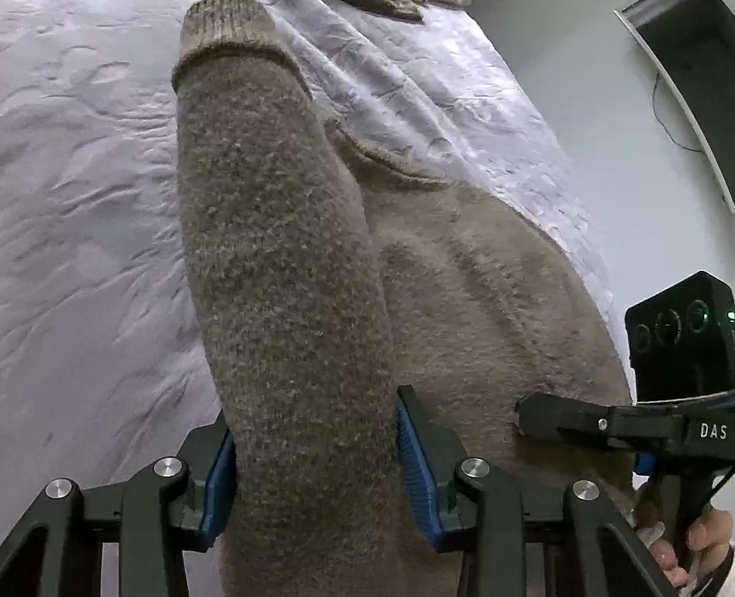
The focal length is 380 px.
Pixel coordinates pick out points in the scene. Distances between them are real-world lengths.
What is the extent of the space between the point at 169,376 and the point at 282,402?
0.337 ft

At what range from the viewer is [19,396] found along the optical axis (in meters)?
0.112

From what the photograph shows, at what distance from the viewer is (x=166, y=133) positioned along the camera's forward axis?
0.602 feet

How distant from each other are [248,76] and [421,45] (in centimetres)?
37.8

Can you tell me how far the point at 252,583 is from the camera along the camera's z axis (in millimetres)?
88

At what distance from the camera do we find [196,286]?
96 millimetres

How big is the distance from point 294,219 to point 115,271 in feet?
0.392

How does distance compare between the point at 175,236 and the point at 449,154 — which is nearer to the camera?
the point at 175,236

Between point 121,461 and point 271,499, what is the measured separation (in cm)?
9.8

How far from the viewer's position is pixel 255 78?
0.097m

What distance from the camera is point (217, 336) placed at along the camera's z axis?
0.308 ft

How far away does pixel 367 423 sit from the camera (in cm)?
9.8

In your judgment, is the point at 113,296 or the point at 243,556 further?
the point at 113,296

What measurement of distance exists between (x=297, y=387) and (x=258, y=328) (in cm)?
1.8

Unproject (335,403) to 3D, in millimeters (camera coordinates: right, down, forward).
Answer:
(-8, 27, 93)

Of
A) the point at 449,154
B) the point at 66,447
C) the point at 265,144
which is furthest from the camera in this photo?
the point at 449,154

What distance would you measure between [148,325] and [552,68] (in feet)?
4.896

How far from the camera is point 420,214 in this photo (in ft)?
0.717

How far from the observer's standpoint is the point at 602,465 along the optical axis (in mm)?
153

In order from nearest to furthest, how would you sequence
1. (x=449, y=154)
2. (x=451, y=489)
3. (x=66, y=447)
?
(x=451, y=489) < (x=66, y=447) < (x=449, y=154)

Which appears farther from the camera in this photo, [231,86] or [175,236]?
[175,236]

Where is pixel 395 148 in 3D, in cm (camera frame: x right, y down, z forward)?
(2.4, -11.6, 27.9)

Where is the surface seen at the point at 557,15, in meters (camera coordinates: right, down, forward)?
(0.761, -1.040, 0.989)
